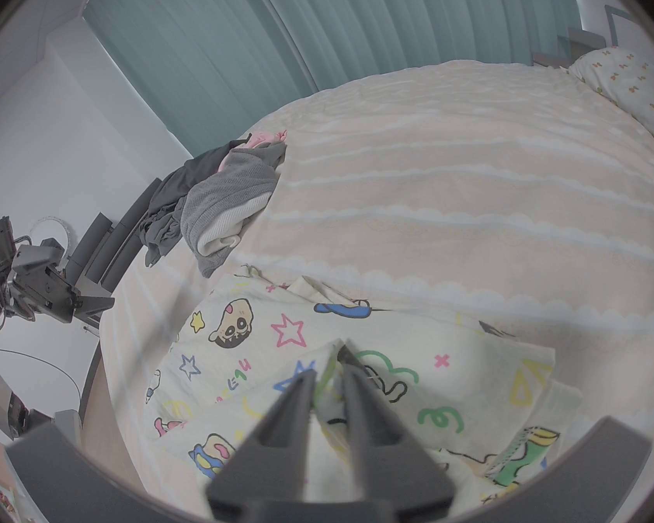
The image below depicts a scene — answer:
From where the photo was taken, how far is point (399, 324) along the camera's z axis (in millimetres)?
91

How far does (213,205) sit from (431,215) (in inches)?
11.46

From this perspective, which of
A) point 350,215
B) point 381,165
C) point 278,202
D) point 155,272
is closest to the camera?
point 350,215

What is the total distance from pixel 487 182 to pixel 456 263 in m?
0.11

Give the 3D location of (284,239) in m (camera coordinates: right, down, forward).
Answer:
(-0.053, -0.027, 0.245)

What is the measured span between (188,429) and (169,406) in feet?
0.20

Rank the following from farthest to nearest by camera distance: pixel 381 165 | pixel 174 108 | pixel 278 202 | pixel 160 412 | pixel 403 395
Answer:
pixel 174 108
pixel 278 202
pixel 381 165
pixel 160 412
pixel 403 395

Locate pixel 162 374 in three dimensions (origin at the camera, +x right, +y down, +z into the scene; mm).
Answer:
(-154, 105, 138)

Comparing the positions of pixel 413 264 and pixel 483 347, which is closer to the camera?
pixel 483 347

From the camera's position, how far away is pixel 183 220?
28.7cm

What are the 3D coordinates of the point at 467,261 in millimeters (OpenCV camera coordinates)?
(110, 0, 139)

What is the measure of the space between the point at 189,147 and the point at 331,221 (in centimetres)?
242.3

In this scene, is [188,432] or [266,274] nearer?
[188,432]

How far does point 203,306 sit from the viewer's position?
17.0 centimetres

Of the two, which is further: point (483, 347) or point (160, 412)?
point (160, 412)

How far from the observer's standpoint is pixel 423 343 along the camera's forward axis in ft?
0.27

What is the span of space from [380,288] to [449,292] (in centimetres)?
5.2

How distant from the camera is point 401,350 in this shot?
8.3 cm

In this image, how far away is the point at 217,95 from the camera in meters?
1.19

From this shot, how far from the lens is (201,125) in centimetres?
146.1

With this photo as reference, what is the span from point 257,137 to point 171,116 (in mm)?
1946

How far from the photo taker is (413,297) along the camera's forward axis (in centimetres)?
14.2

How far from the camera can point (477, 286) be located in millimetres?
126
